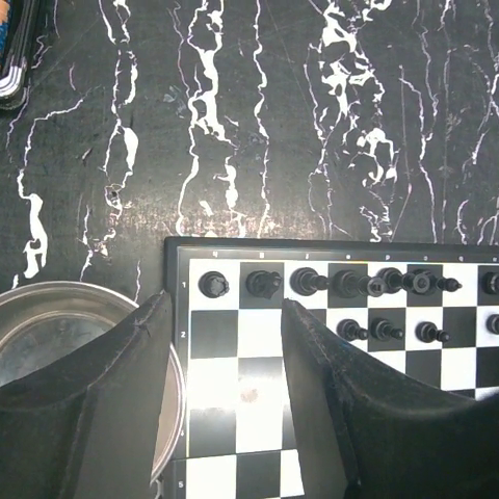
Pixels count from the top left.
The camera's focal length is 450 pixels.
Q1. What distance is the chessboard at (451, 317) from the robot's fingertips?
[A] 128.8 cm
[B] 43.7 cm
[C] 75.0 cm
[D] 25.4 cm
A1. D

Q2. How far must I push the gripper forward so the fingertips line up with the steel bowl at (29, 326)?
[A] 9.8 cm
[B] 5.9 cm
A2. B

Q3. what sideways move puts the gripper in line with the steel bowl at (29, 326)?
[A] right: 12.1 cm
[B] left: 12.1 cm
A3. B

